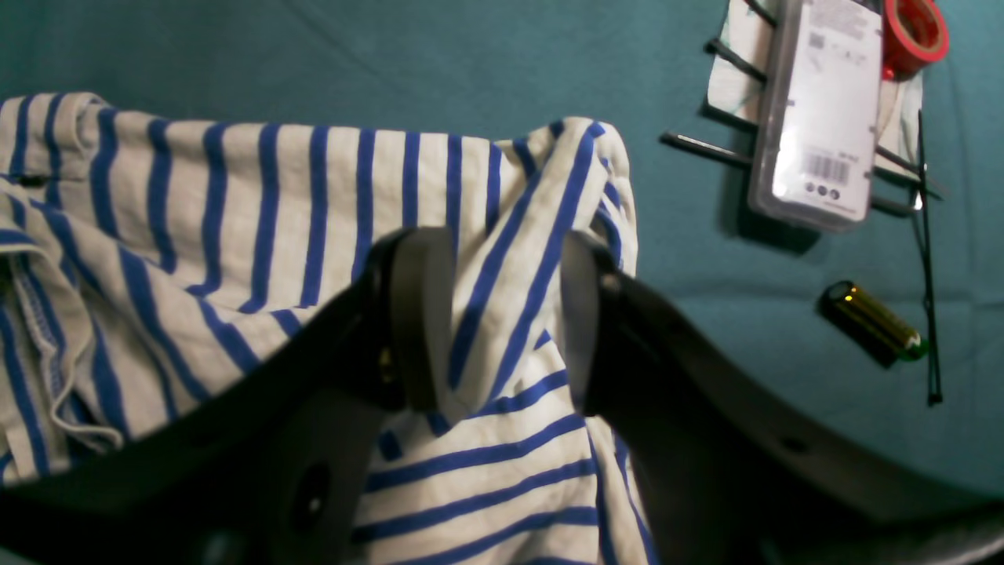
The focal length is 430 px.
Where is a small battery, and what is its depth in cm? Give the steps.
Location: (867, 321)
Edges: (830, 287), (923, 355)
Apparent size = sqrt((923 - 830)^2 + (355 - 287)^2) = 115 px
Real size ≈ 5.3 cm
Distance = focal length * real size / apparent size = 430 * 5.3 / 115 = 19.8 cm
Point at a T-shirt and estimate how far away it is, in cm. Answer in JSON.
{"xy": [503, 299], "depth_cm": 14.0}
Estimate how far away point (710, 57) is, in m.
0.21
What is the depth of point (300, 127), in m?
0.17
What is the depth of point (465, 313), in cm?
14.0
